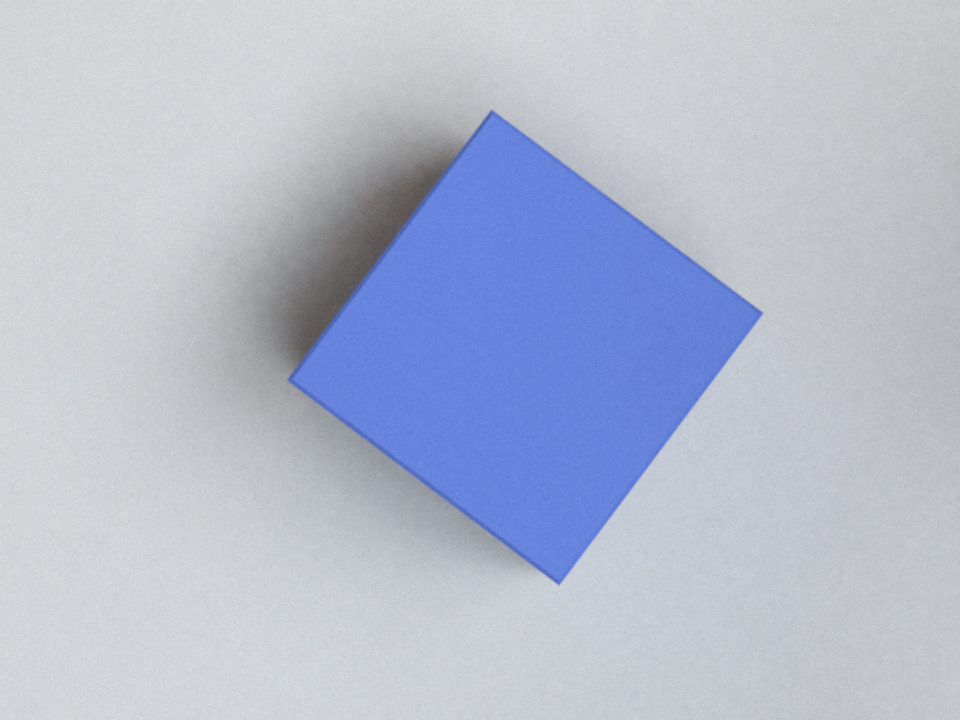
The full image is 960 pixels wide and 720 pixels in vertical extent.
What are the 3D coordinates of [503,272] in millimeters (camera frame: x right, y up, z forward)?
(4, 15, 441)

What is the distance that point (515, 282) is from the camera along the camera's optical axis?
441 mm

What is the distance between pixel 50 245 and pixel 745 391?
5.28 inches

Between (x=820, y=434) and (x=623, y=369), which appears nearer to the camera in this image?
(x=623, y=369)

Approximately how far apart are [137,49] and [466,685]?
0.135 m

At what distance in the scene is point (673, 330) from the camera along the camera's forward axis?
1.446ft

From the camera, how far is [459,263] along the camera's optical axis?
441 millimetres

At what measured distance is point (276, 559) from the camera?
19.52 inches

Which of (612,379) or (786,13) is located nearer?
(612,379)

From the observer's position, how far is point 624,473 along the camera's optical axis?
0.440 m

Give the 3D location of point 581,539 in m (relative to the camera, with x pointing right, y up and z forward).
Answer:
(0.017, -0.030, 0.439)

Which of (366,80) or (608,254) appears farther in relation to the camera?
(366,80)

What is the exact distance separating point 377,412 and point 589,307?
1.55 inches

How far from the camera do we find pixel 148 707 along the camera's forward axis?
49.5cm

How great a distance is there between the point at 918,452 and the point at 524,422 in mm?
94

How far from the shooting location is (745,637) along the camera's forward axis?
0.495 meters

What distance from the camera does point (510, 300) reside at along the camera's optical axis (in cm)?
44.1

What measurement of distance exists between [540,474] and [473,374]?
0.020m

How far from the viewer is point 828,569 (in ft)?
1.626

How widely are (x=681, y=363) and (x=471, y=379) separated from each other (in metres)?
0.035

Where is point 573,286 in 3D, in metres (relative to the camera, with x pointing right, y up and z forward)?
(0.016, 0.012, 0.441)
